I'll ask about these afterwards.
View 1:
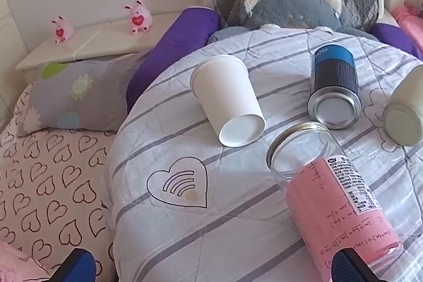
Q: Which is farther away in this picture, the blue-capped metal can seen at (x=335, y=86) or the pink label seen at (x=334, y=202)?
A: the blue-capped metal can
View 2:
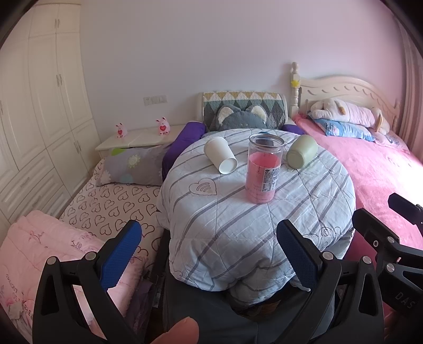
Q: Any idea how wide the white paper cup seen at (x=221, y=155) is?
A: 6.3 cm
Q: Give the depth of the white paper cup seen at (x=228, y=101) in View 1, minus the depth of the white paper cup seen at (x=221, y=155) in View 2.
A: -12.1 cm
